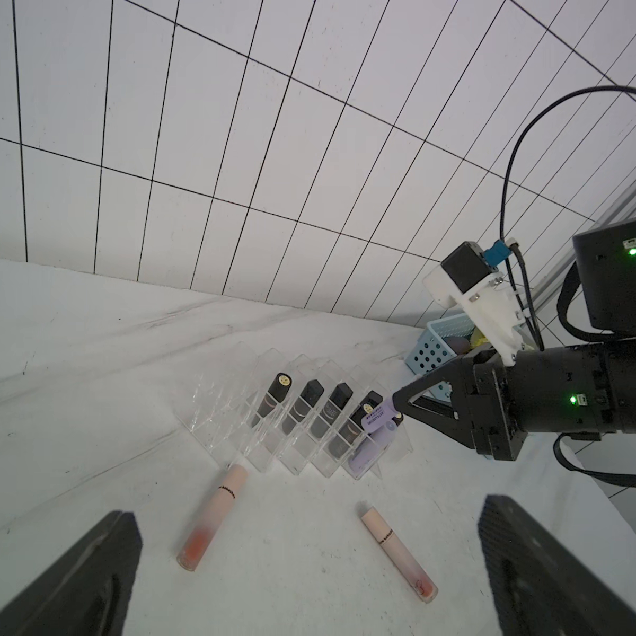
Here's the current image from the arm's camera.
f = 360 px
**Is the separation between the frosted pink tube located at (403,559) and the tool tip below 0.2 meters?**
no

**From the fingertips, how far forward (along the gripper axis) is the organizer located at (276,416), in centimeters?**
24.6 centimeters

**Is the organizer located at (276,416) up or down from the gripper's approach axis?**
down

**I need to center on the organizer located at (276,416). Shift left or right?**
left

